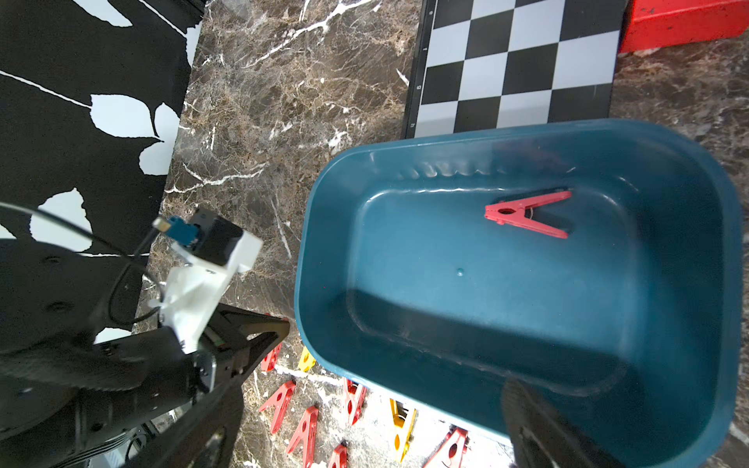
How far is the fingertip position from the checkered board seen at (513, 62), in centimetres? 22.7
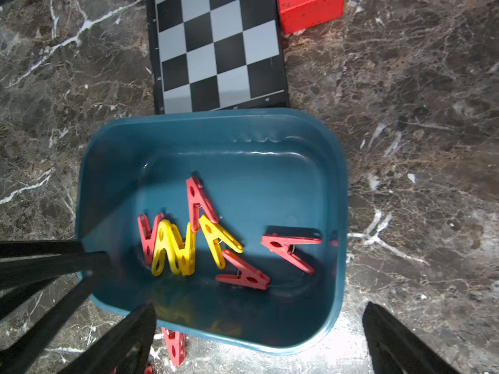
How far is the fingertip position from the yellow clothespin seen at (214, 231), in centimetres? 13.5
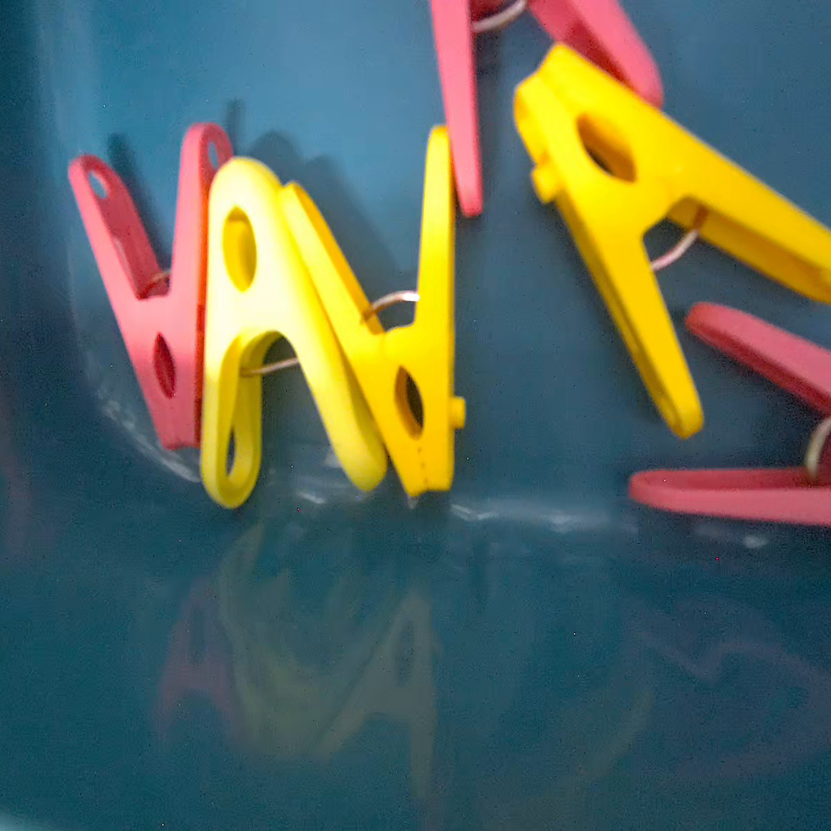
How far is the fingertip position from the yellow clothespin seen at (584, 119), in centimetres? 10.0
